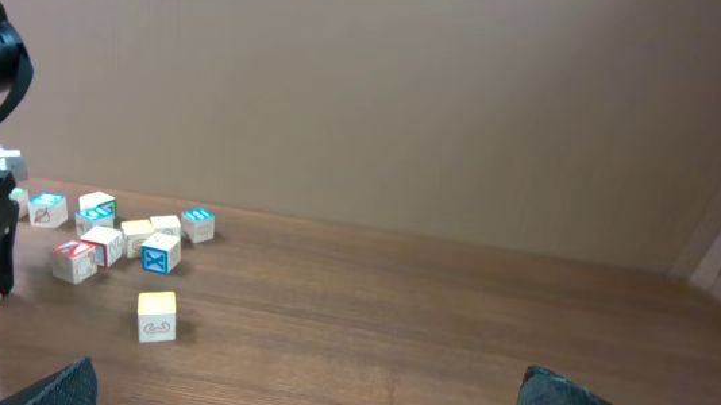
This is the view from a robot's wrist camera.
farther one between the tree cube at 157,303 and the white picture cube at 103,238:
white picture cube
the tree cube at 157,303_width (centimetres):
2.9
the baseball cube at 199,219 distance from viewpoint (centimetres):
52.4
